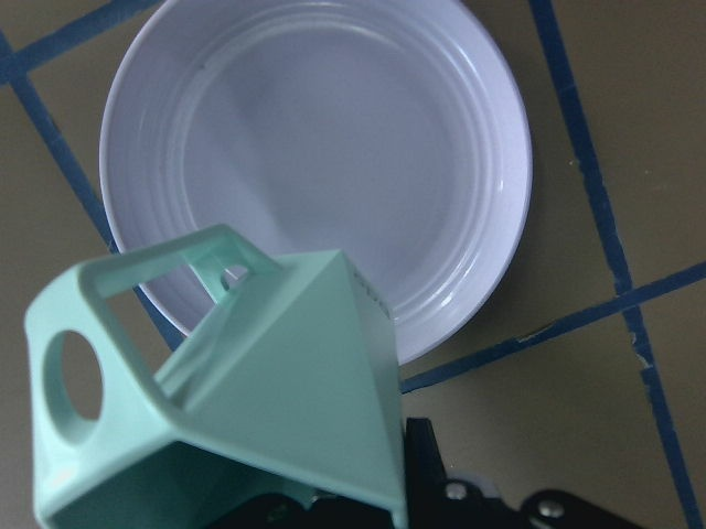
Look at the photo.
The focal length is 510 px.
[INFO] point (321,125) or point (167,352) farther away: point (167,352)
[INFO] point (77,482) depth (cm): 11
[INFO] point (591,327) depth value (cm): 29
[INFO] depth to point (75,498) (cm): 12
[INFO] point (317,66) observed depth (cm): 24
